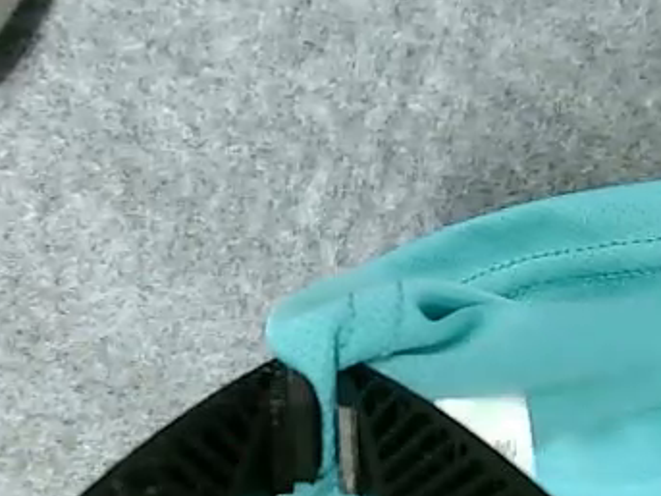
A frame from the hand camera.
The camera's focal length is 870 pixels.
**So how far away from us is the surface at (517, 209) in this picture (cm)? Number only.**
17.4

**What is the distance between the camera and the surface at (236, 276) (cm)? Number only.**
20.1

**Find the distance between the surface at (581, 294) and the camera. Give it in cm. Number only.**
17.6

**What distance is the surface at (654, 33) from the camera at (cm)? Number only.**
18.2

